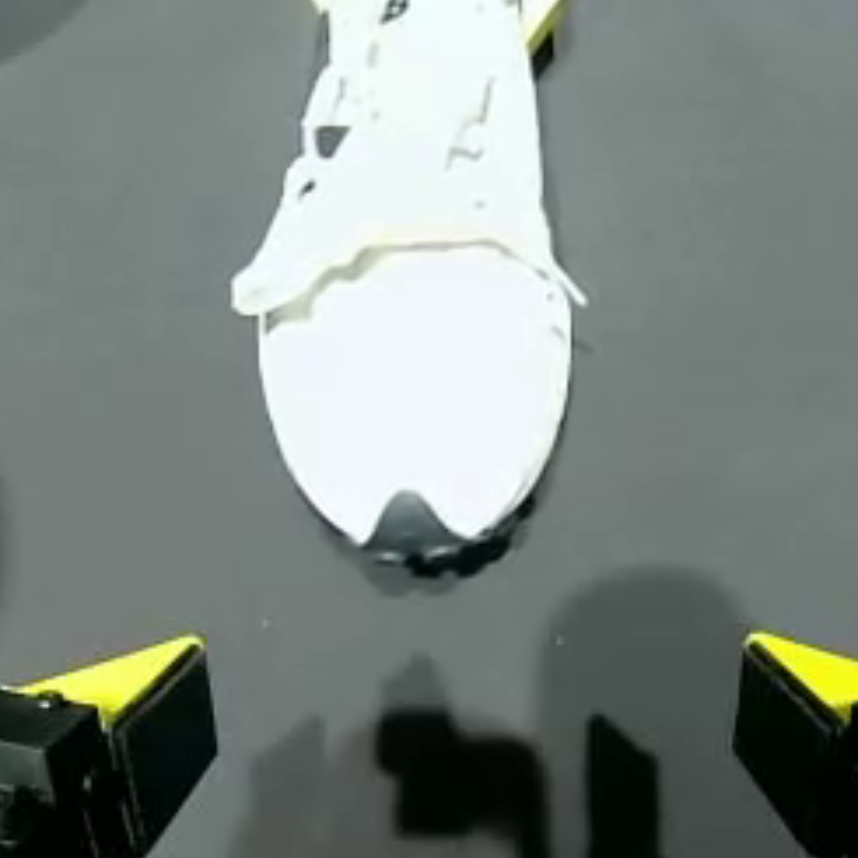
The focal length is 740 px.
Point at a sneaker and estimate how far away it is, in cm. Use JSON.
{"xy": [407, 295], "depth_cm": 21.3}
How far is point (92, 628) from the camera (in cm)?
23.7
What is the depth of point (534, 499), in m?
0.251
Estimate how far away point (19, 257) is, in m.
0.315
